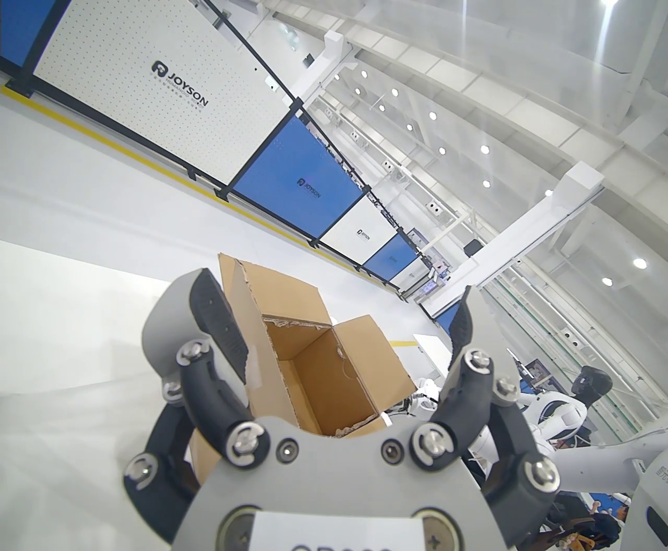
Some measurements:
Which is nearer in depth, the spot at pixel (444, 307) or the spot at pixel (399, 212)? Going with the spot at pixel (444, 307).
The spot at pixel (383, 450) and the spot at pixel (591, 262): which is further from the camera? That's the spot at pixel (591, 262).
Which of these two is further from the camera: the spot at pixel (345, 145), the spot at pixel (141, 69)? The spot at pixel (345, 145), it's more distant.
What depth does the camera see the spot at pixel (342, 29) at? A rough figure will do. Somewhere near 571 centimeters.
